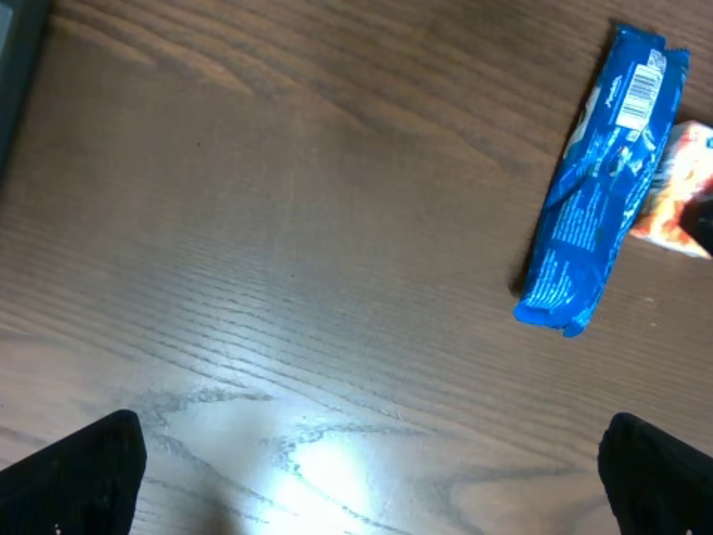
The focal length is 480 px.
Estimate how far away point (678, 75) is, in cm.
28.6
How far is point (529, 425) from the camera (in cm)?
33.2
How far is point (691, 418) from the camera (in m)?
0.34
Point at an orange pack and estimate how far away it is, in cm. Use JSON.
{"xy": [710, 165], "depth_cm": 29.2}
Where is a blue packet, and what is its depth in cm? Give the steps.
Position in the image: (621, 133)
Edge pixels: (546, 326), (657, 36)
Size in the image = sqrt((657 - 546)**2 + (326 - 36)**2) = 311 px
Physical size ~ 18.8 cm
Distance = focal length * physical size / size in the image = 480 * 18.8 / 311 = 29.0 cm
